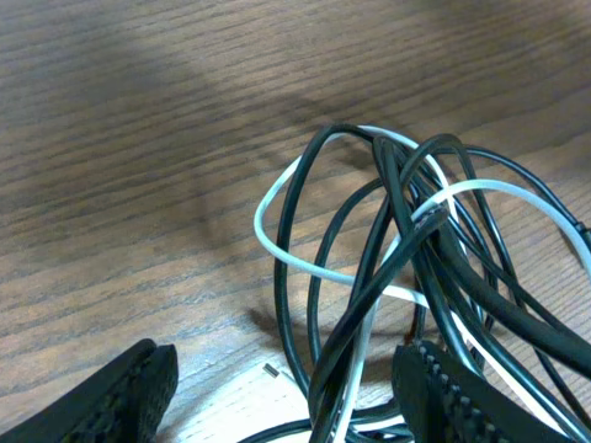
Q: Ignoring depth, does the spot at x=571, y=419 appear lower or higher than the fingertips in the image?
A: lower
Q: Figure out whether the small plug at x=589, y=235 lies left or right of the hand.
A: right
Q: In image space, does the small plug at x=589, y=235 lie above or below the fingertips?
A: above
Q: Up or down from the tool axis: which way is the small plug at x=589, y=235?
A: down
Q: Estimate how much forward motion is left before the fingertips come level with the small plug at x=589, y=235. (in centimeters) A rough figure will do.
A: 15 centimeters
